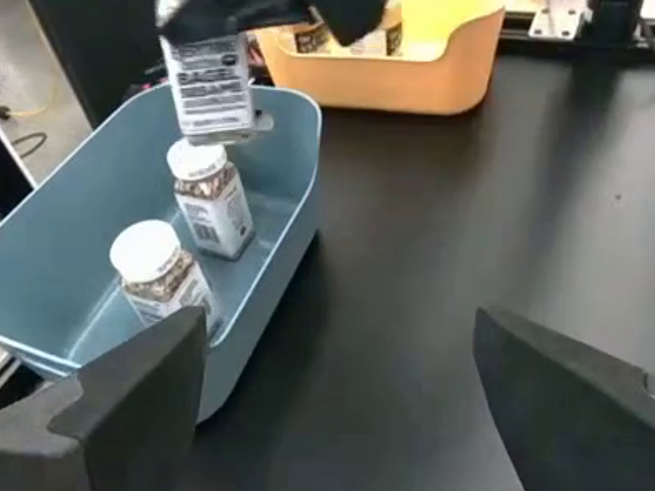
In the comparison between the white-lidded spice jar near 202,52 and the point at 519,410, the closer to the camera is the point at 519,410.
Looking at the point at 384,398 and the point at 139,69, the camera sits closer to the point at 384,398.
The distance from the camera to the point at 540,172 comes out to 20.3 inches.
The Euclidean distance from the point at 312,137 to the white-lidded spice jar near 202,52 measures 6.9 inches.
